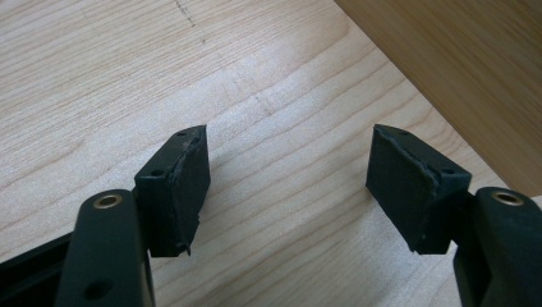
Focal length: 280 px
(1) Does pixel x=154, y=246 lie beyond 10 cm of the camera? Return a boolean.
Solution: false
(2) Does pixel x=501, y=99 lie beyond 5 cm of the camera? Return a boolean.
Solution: true
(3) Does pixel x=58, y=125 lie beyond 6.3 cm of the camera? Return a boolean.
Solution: true
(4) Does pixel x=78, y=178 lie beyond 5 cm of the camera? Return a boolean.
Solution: true
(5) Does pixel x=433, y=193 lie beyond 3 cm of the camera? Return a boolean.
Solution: true
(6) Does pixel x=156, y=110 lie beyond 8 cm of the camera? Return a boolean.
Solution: true
